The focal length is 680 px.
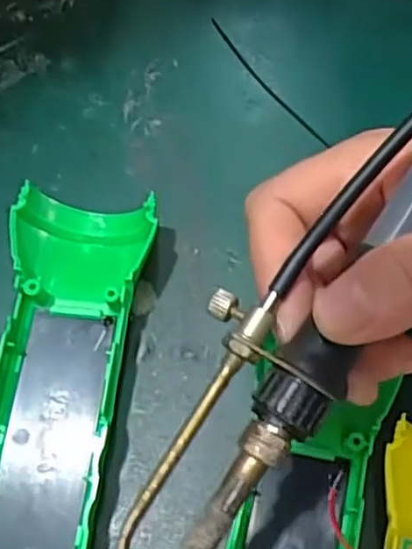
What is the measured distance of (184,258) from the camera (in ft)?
0.928

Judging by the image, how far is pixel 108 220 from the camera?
0.284 meters

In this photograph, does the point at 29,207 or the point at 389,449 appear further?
the point at 29,207

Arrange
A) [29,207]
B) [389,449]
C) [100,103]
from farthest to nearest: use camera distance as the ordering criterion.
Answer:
[100,103]
[29,207]
[389,449]

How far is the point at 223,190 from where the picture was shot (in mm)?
297

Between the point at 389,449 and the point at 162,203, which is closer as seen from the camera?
the point at 389,449

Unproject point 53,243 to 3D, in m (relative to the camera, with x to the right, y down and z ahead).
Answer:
(-0.058, -0.012, 0.276)

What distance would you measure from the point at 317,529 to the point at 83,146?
0.619ft

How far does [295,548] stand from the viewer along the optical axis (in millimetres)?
224

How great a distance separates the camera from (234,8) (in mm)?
342

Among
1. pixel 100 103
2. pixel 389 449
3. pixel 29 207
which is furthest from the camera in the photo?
pixel 100 103

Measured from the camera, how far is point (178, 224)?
0.289m

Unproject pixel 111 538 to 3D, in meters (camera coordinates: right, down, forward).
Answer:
(-0.032, 0.091, 0.238)

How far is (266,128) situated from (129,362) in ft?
0.401

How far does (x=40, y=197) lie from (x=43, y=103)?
0.066 metres

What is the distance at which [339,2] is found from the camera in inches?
13.99

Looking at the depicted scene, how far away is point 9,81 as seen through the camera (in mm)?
327

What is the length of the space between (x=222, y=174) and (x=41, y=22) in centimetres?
12.1

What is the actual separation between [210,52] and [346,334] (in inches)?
8.07

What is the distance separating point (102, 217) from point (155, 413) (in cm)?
8.3

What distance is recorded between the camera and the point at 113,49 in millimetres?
332

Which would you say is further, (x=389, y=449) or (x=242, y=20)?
(x=242, y=20)

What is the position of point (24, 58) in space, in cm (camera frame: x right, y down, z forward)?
(-8.2, -10.0, 33.1)
